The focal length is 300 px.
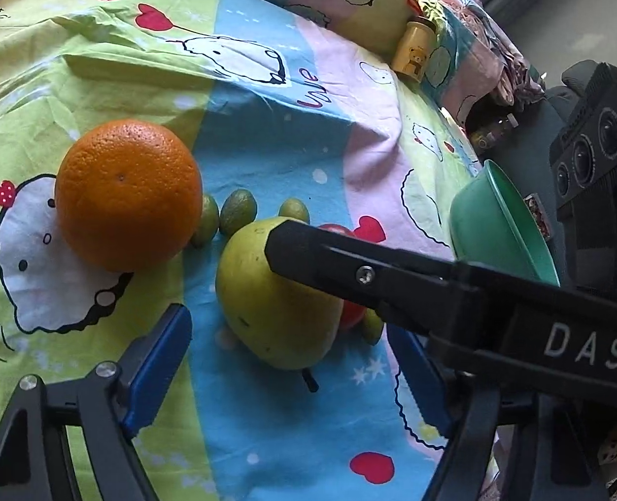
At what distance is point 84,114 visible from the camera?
0.113m

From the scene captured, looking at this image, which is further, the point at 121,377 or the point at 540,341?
the point at 121,377

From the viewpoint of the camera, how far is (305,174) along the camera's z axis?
208 mm

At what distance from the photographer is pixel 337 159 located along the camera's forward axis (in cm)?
22.8

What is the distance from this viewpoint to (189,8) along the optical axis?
0.722 ft

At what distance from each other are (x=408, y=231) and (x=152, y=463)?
216mm

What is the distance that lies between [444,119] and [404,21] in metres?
0.240

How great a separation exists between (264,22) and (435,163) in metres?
0.282

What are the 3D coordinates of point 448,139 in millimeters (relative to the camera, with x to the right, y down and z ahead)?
(265, -203, 496)

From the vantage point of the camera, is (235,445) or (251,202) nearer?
(235,445)

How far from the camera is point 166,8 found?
7.59 inches

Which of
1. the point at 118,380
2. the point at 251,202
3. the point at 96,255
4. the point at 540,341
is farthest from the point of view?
the point at 251,202

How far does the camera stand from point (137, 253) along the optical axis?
96 millimetres

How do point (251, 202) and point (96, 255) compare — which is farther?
point (251, 202)

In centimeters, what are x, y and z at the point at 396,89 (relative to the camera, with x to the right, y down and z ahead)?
(13.3, -23.4, 38.6)

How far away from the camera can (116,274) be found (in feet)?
0.369

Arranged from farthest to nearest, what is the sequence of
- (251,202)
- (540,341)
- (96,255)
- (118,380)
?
(251,202), (96,255), (118,380), (540,341)

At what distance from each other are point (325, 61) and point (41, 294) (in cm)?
35.1

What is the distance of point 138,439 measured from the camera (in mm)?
88

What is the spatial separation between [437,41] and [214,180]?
646 millimetres

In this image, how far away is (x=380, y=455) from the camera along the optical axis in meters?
0.138

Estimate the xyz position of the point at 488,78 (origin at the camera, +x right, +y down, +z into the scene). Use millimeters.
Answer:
(470, -429, 582)

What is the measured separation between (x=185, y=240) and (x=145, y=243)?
0.019 metres
